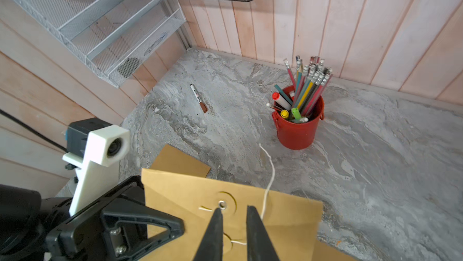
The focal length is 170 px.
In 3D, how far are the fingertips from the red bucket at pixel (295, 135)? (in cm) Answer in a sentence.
The gap from the gripper tips to the red bucket at pixel (295, 135) is around 30.5 cm.
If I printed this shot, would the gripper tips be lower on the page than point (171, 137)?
Yes.
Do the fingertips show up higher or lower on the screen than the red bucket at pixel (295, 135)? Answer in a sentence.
The fingertips are lower in the picture.
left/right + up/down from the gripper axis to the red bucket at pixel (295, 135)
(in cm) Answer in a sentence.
The in-plane displacement from the gripper axis to the red bucket at pixel (295, 135) amounts to 12.4 cm right and 10.8 cm down.
